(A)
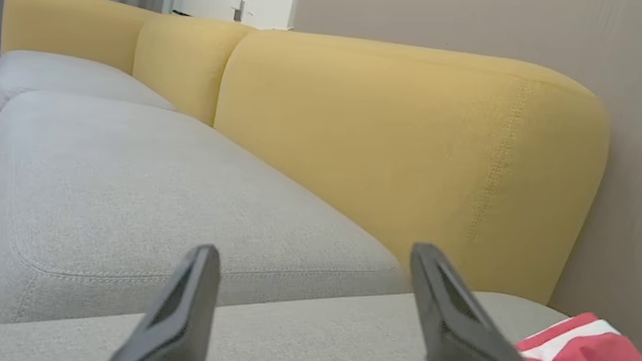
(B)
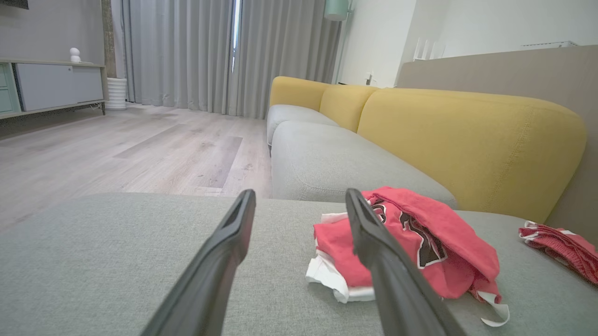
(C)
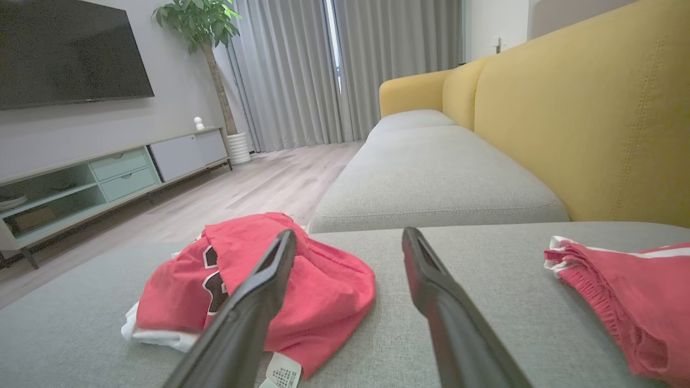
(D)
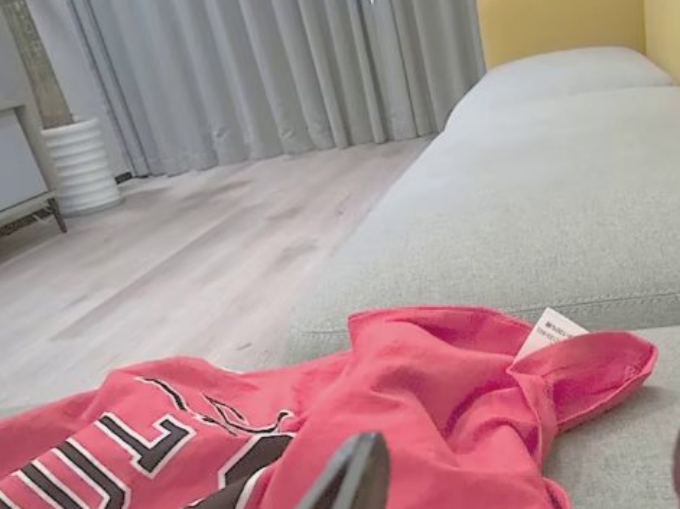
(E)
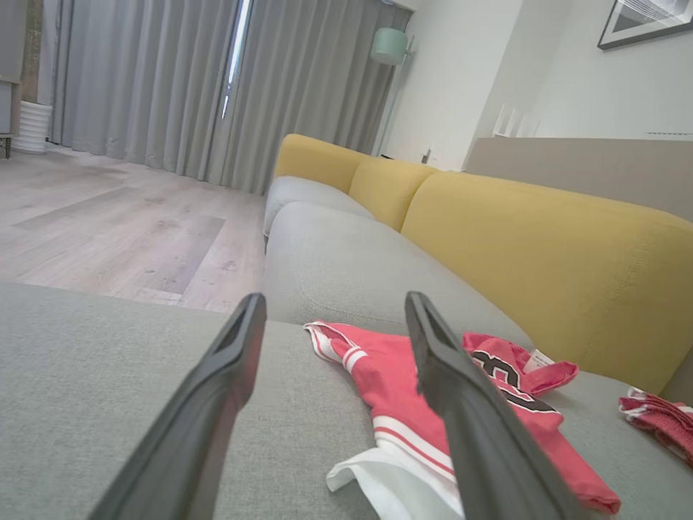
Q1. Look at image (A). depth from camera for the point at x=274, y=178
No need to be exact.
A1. 1002 mm

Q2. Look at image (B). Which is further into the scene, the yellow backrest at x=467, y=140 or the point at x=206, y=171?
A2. The point at x=206, y=171

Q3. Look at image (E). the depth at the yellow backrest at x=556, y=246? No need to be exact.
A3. 860 mm

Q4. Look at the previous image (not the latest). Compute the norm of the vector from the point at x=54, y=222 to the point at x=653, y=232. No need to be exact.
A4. 3173 mm

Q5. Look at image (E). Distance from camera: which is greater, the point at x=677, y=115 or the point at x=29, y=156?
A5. The point at x=29, y=156

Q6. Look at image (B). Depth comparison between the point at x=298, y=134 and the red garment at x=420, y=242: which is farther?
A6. The point at x=298, y=134

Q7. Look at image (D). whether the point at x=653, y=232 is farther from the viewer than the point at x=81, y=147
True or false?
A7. False

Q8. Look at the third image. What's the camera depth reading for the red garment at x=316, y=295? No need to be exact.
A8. 222 mm

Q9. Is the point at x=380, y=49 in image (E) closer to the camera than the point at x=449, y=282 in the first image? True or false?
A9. False

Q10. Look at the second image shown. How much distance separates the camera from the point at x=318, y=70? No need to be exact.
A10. 3449 mm

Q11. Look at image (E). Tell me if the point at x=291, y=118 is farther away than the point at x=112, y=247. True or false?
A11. True

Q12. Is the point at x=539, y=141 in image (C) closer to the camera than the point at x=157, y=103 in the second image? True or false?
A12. True

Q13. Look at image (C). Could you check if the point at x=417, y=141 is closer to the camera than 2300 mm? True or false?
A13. True

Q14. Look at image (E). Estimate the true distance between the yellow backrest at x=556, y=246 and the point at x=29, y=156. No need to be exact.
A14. 3161 mm

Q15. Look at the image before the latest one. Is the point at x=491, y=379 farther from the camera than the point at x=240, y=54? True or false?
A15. False

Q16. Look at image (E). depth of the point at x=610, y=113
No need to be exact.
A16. 1472 mm

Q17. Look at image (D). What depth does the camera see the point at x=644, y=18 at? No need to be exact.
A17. 2426 mm

